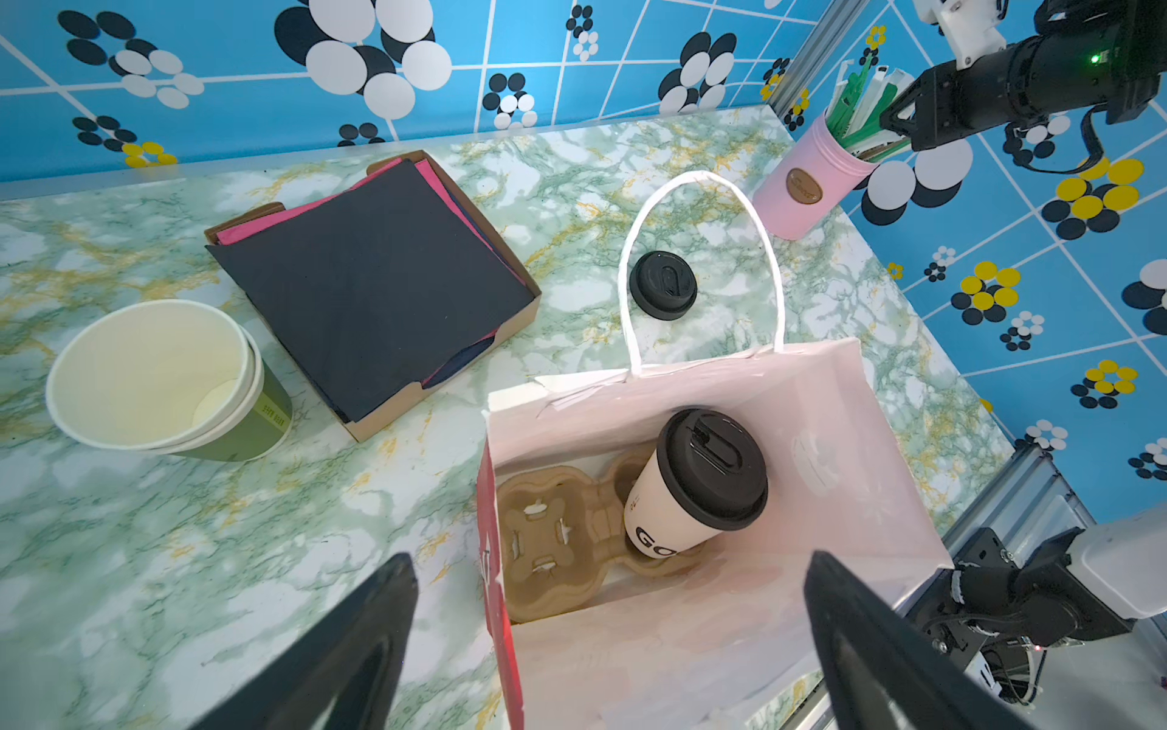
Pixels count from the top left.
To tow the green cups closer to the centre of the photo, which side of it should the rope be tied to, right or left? right
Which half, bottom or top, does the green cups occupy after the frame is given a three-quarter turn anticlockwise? top
